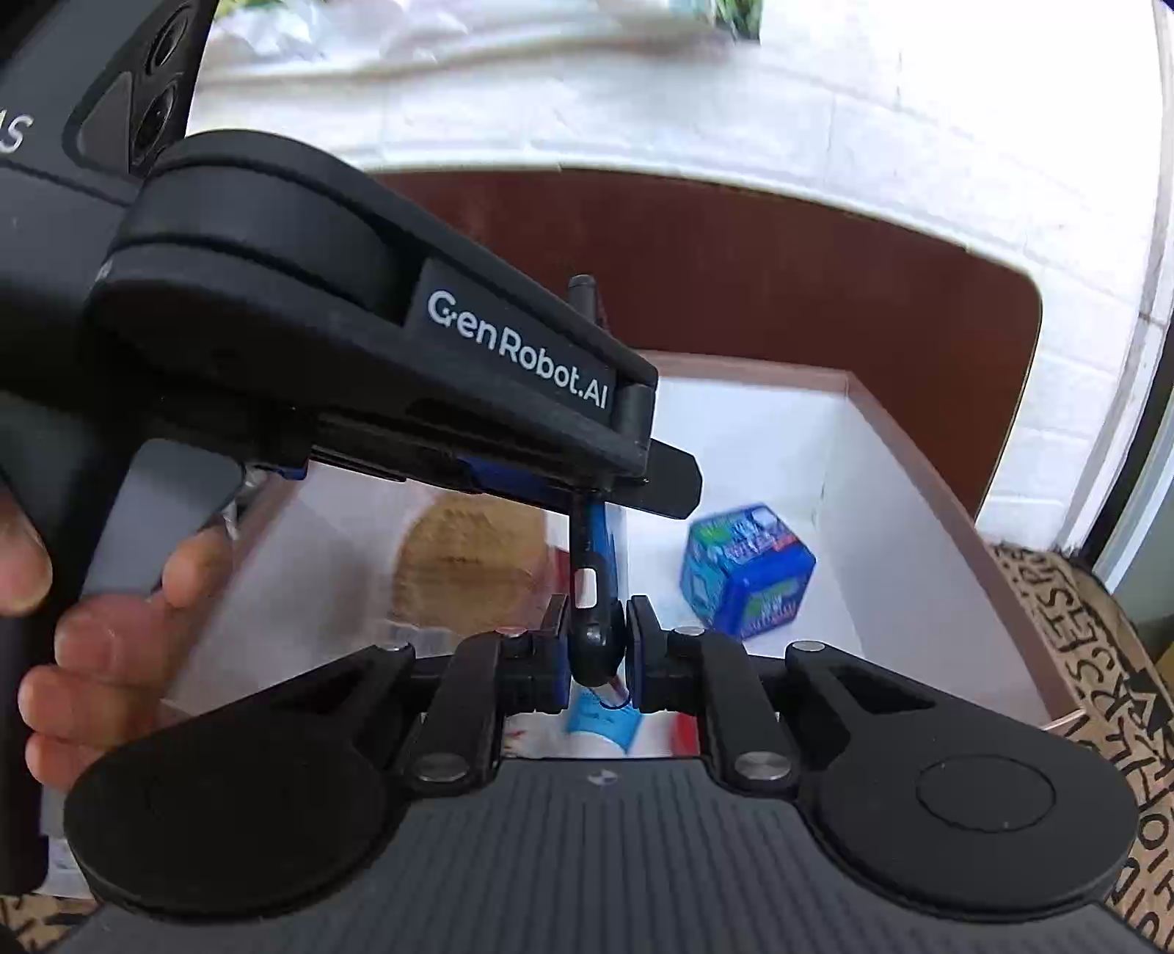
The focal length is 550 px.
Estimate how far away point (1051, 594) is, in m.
0.33
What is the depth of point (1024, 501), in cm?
44.9
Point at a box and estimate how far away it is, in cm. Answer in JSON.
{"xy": [743, 568], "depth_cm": 27.4}
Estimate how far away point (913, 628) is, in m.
0.24
